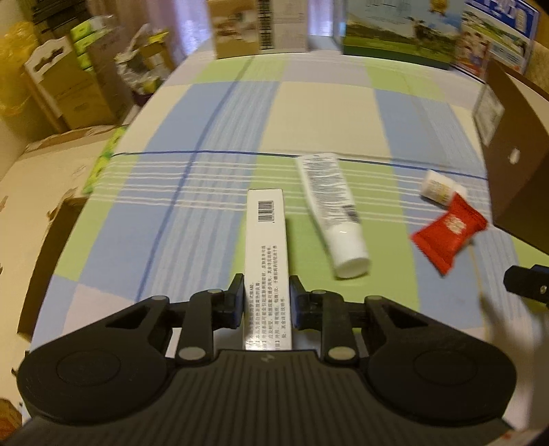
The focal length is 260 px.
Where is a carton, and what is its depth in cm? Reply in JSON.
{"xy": [267, 247], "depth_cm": 14.4}
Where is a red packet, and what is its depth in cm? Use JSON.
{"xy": [448, 230], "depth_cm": 17.7}
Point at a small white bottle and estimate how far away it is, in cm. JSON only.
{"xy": [441, 189], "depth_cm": 20.2}
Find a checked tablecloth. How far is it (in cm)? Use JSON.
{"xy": [319, 113], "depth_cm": 30.5}
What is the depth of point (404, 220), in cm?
21.1
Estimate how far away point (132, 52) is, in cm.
74.7
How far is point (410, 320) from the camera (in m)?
0.075
